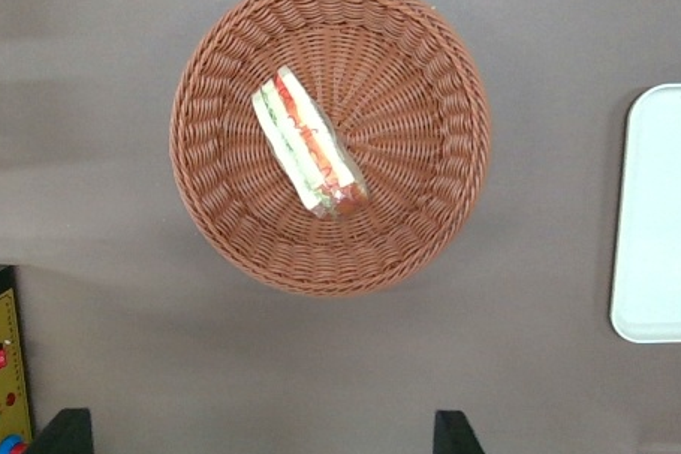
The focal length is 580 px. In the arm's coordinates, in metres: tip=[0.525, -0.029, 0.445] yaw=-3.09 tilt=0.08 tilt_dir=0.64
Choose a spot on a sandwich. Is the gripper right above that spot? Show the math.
Sandwich: pixel (307, 144)
Going straight down, the gripper lands at: (318, 217)
Gap right in the picture ≈ -0.010 m
Gap up in the picture ≈ 0.057 m
Picture right, in the arm's axes = (cos(yaw), sin(yaw)) = (cos(-3.09), sin(-3.09)) = (-0.999, -0.052)
Picture up, in the arm's axes = (-sin(yaw), cos(yaw)) = (0.052, -0.999)
Move = gap right × picture right + gap up × picture up = -0.010 × (-0.999, -0.052) + 0.057 × (0.052, -0.999) = (0.013, -0.056) m
Goal = tip + move = (0.525, -0.029) + (0.013, -0.056) = (0.538, -0.085) m
Distance to move = √(0.013² + (-0.056)²) = 0.057 m
Lined up (within 0.02 m)? 0.057 ≥ 0.02, so no
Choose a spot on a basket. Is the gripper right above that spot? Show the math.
Basket: pixel (219, 210)
Going straight down, the gripper lands at: (318, 217)
Gap right in the picture ≈ -0.102 m
Gap up in the picture ≈ -0.011 m
Picture right, in the arm's axes = (cos(yaw), sin(yaw)) = (cos(-3.09), sin(-3.09)) = (-0.999, -0.052)
Picture up, in the arm's axes = (-sin(yaw), cos(yaw)) = (0.052, -0.999)
Move = gap right × picture right + gap up × picture up = -0.102 × (-0.999, -0.052) + (-0.011) × (0.052, -0.999) = (0.101, 0.016) m
Goal = tip + move = (0.525, -0.029) + (0.101, 0.016) = (0.626, -0.013) m
Distance to move = √(0.101² + 0.016²) = 0.102 m
Lined up (within 0.02 m)? 0.102 ≥ 0.02, so no
